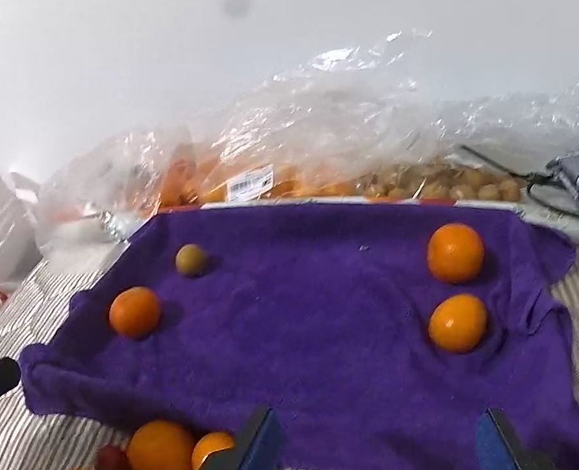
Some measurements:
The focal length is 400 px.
The offset in depth of the surface at x=274, y=211 relative to the surface at x=327, y=352 is 0.117 meters.
The offset in depth of the surface at x=543, y=47 relative to the surface at x=455, y=283 is 0.093 meters.
The offset in depth of the surface at x=366, y=104 relative to the surface at x=165, y=456 is 0.227 meters.
The surface at x=379, y=92 has a depth from the camera of 0.386 meters.
